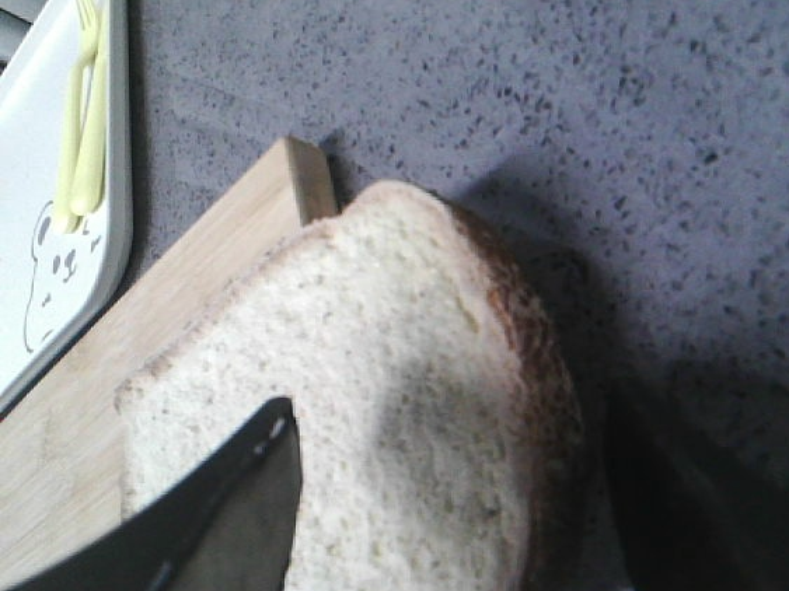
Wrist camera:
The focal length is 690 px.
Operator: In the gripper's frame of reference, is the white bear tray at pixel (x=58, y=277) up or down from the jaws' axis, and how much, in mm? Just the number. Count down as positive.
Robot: 69
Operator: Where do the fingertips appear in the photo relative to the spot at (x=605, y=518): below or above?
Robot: Above
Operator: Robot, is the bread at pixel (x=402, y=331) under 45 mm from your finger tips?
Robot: Yes
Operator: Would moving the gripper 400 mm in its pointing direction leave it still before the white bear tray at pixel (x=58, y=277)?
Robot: No
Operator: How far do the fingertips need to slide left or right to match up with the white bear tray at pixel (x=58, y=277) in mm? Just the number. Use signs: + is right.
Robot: -206
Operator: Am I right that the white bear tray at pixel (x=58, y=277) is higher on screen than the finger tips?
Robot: Yes
